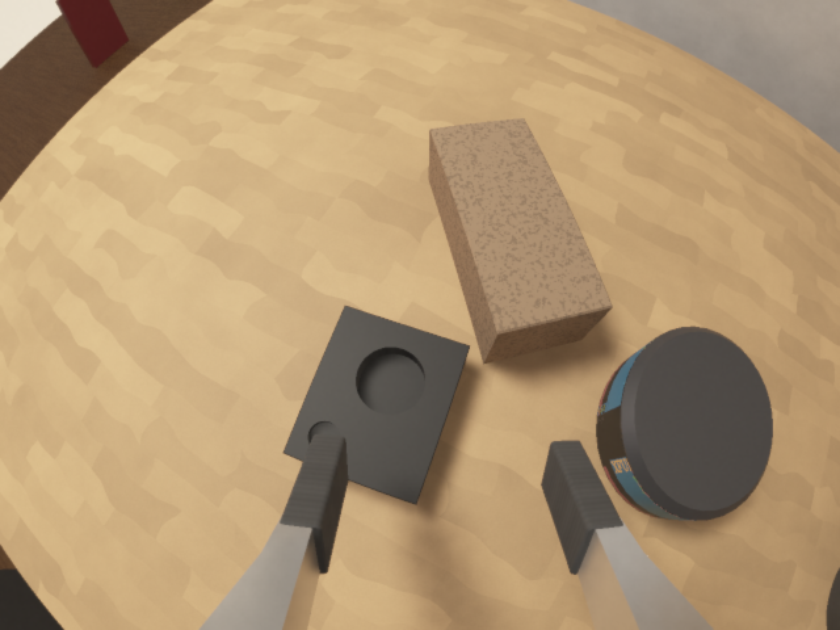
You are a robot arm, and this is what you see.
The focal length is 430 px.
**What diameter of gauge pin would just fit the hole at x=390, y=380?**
Approx. 3 cm

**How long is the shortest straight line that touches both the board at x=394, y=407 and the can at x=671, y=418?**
Approx. 6 cm

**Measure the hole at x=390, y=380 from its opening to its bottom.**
Approx. 1 cm

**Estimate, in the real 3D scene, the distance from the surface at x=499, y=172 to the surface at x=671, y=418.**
Approx. 13 cm

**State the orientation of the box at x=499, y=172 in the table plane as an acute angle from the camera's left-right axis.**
Approx. 77°

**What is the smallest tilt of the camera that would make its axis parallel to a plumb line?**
Approx. 23°

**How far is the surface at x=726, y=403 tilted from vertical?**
Approx. 90°

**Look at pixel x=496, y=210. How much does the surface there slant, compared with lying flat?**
Approx. 0°

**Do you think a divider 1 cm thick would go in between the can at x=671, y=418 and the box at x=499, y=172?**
Yes

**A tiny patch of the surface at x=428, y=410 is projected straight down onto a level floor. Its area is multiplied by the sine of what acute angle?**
Approx. 90°

